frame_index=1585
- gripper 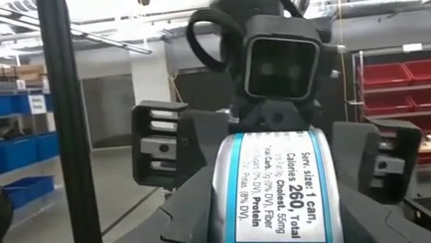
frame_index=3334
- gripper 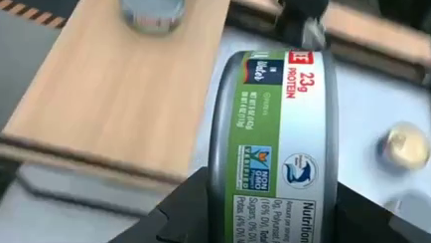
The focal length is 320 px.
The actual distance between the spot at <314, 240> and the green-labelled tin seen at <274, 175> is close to two centimetres.
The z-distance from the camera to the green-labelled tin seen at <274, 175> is eight centimetres.
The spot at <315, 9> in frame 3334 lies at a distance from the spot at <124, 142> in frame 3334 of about forty-three centimetres.
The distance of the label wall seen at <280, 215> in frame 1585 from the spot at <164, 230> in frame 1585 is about three centimetres.
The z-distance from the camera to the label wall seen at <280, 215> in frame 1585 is eight centimetres.
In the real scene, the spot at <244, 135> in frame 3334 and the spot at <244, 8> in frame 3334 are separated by sixty-six centimetres, point to point.
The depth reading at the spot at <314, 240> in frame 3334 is eight centimetres.
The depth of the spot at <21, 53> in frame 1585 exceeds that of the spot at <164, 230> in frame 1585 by four hundred forty-six centimetres.
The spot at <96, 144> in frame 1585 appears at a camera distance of five hundred twenty-four centimetres.
